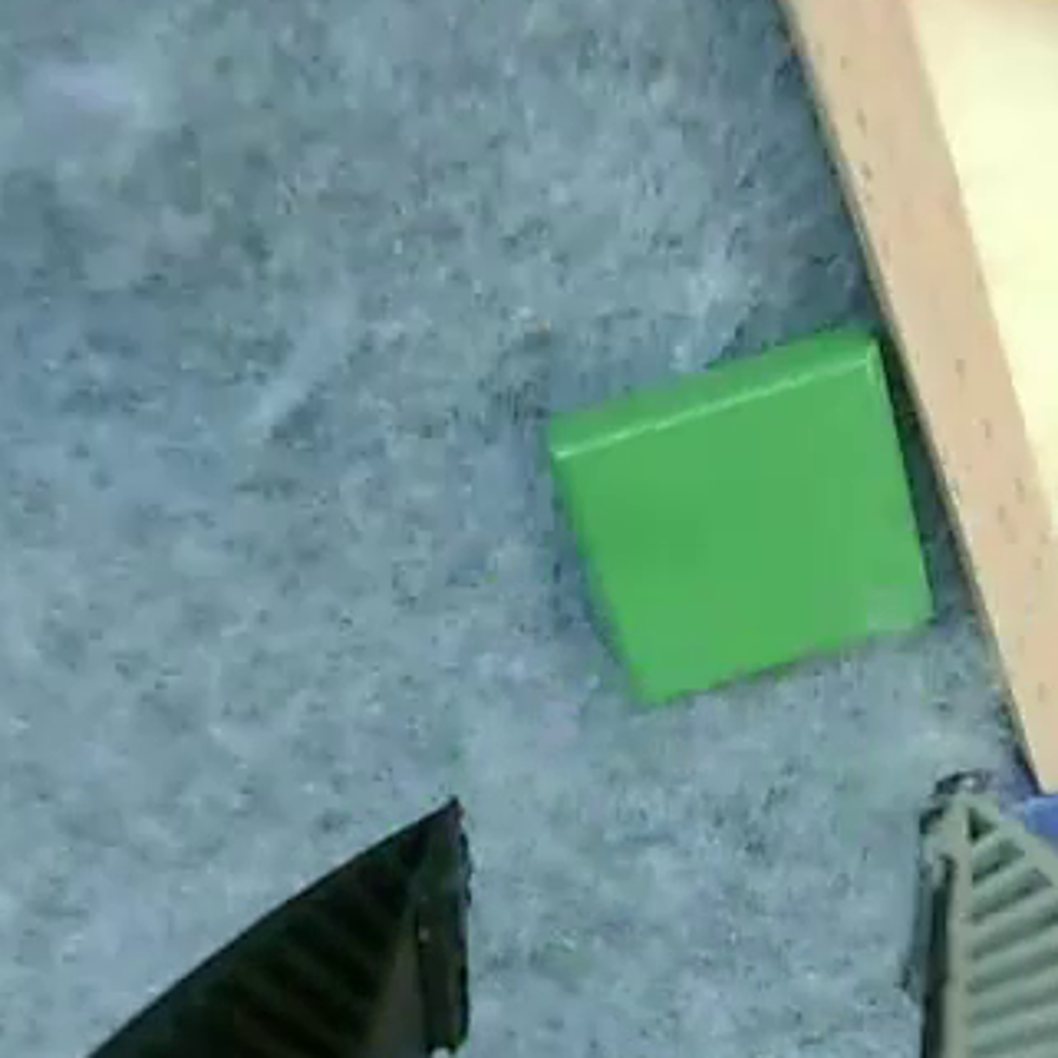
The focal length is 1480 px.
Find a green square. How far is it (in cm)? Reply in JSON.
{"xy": [746, 515], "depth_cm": 15.6}
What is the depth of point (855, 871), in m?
0.195
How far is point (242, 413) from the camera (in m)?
0.156
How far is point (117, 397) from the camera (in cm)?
15.4
